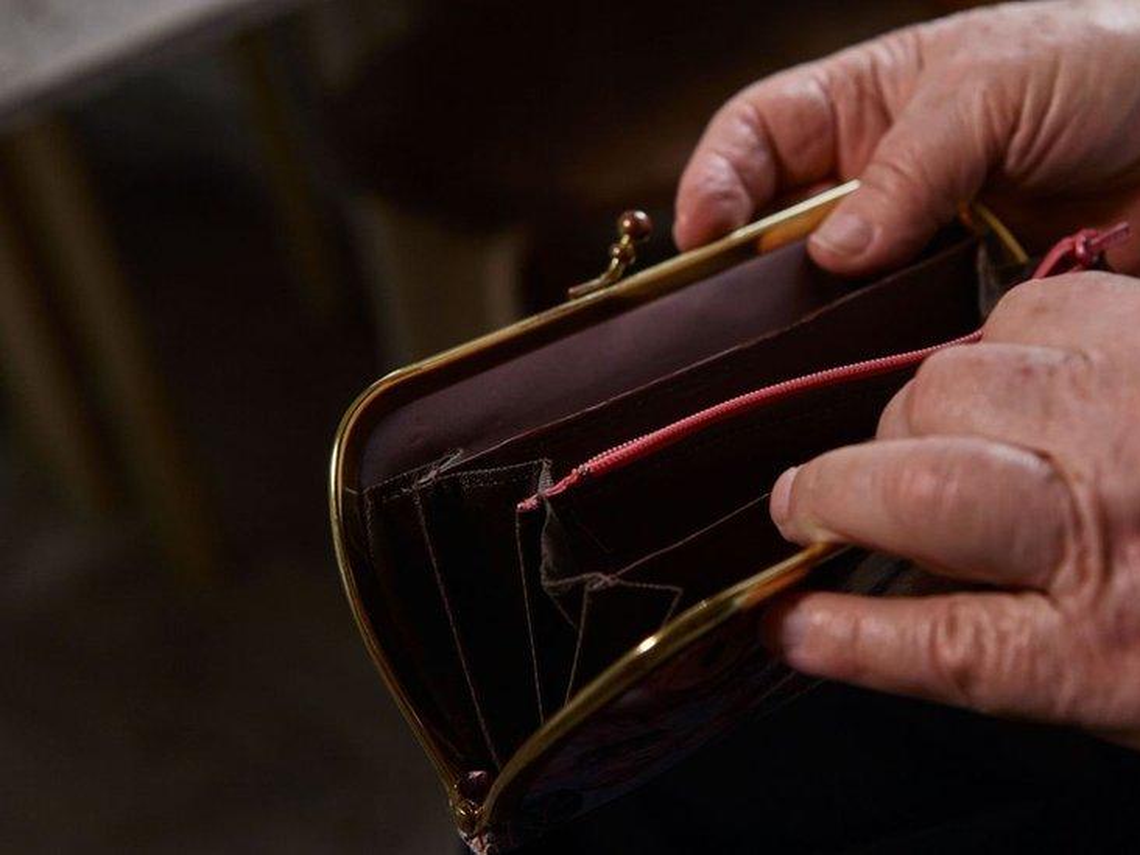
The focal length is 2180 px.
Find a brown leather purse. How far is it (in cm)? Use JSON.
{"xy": [629, 502], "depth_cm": 48.5}
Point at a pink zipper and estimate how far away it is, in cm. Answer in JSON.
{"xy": [700, 419], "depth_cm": 48.0}
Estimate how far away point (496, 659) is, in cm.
49.6
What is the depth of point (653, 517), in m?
0.489
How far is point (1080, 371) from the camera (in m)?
0.453
